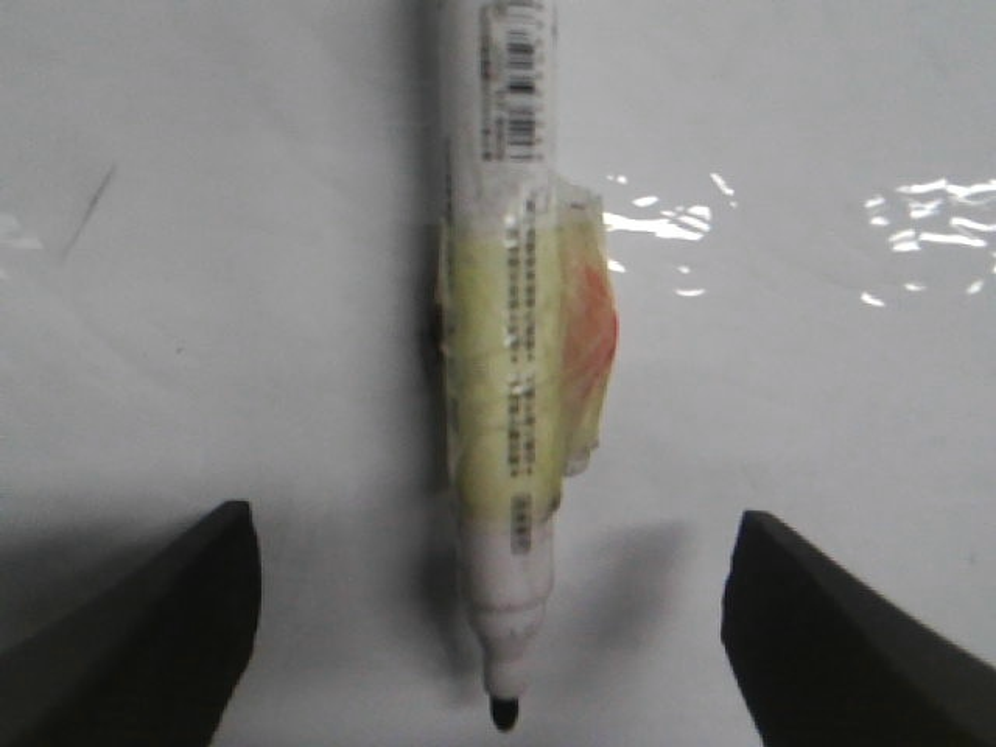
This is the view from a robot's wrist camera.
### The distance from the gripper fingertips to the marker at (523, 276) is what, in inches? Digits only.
1.8

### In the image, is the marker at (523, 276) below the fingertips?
no

